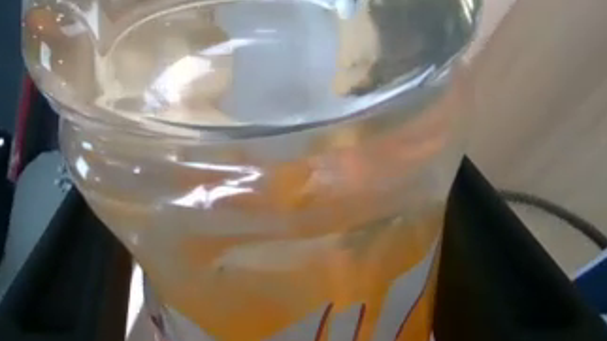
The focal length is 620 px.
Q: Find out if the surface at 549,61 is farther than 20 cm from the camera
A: yes
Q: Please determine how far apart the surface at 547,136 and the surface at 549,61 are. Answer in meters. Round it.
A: Around 0.05 m.
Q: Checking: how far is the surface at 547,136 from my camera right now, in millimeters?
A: Its depth is about 361 mm.
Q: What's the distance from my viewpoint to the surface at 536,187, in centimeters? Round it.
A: Estimated at 36 cm.
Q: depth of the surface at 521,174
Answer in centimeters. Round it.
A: It's roughly 38 cm from the lens.
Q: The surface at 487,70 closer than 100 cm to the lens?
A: yes
